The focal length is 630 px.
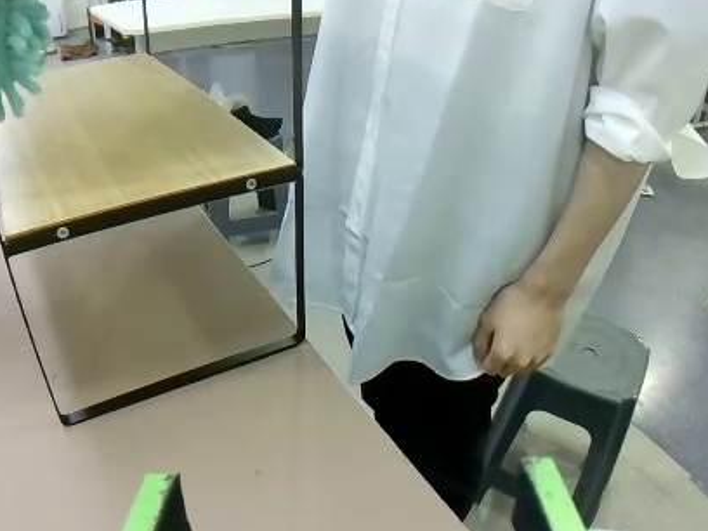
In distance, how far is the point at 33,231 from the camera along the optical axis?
349 millimetres

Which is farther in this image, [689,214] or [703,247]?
[689,214]

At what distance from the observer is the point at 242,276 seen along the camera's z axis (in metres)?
0.613

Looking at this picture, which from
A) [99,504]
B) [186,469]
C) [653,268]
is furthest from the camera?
[653,268]

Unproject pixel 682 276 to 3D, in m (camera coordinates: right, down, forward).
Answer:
(1.331, 0.030, 2.294)

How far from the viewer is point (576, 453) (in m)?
1.529

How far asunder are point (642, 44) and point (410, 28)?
0.213m

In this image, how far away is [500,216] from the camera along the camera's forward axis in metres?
0.592

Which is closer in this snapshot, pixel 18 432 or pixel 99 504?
pixel 99 504

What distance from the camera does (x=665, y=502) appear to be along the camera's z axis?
1375 mm

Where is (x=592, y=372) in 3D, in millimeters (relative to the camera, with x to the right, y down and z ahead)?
(497, 215, 1221)

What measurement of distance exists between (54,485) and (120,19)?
174.3cm

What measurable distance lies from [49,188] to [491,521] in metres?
1.185

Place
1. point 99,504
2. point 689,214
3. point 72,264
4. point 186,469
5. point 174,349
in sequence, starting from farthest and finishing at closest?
point 689,214 → point 72,264 → point 174,349 → point 186,469 → point 99,504

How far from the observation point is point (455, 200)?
2.018 ft

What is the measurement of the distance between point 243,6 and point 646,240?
1.888 m

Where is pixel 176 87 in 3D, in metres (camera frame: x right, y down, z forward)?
(-0.179, -0.183, 0.603)

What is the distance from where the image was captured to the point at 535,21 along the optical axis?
491 mm

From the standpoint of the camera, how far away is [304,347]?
52.7cm

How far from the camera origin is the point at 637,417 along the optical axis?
5.359ft

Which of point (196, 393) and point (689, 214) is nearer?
point (196, 393)

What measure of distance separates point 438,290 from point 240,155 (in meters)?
0.306
